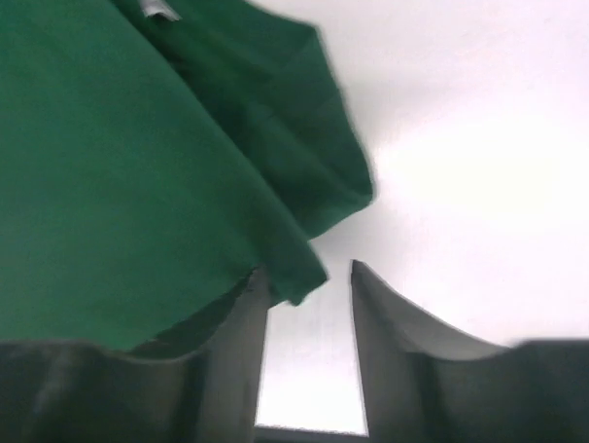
**Question:** how far forward along the approach axis is the green cloth at [178, 156] relative to the finger tips
[cm] Use a full sentence.
**Answer:** The approach-axis offset between the TCP and the green cloth at [178, 156] is 6 cm.

**Question:** Is the green cloth at [178, 156] located at the right of the gripper, in this picture?
**Answer:** No.

